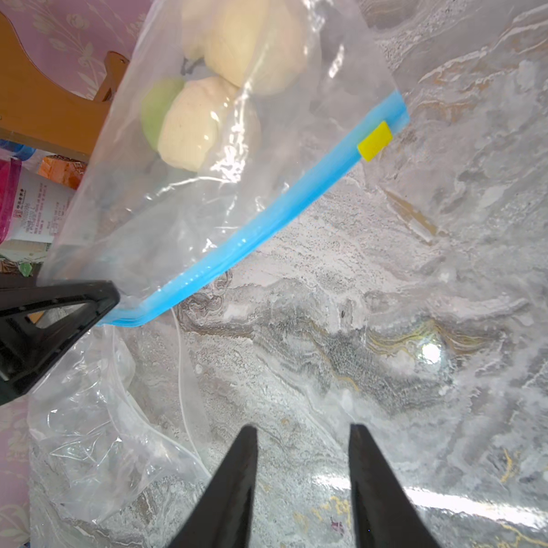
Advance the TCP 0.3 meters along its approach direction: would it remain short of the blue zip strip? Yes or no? no
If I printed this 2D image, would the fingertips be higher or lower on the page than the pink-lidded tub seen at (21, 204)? lower
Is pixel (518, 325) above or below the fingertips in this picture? above
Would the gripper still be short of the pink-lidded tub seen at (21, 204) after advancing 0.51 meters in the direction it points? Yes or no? no
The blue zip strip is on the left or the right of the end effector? left
